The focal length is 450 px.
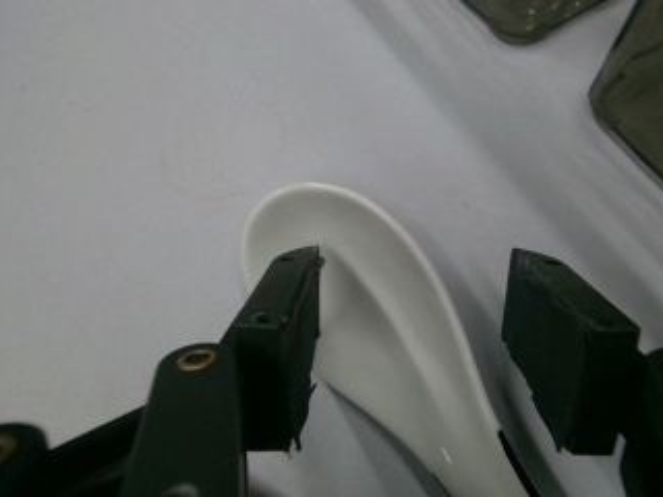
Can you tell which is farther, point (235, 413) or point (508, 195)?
point (508, 195)

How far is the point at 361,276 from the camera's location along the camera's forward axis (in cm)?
9.4

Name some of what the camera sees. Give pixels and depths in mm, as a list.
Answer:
- white ceramic spoon [376, 301]: 93 mm

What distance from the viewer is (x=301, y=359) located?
0.073 metres

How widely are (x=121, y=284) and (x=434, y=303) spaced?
0.288ft

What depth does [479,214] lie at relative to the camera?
0.383 feet

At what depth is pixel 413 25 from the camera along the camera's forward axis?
0.483ft

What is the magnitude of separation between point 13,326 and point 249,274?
2.80 inches

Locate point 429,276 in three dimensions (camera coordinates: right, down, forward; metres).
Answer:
(0.019, 0.005, 0.086)

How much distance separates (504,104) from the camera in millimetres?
129

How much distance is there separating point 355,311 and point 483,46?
0.099 metres

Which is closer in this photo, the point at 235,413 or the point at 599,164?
the point at 235,413

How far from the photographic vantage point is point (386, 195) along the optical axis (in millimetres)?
124

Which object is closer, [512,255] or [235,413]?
[235,413]

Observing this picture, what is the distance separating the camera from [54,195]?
0.474 ft

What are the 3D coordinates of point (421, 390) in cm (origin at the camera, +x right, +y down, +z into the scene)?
(1.7, 2.7, 8.3)

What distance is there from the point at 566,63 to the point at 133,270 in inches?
5.54

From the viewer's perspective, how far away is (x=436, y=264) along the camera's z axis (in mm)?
113
